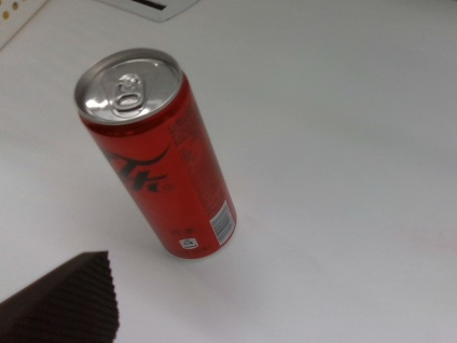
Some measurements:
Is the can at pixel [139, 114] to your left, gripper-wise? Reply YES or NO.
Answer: YES.
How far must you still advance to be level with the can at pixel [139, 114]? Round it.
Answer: 12 centimeters.
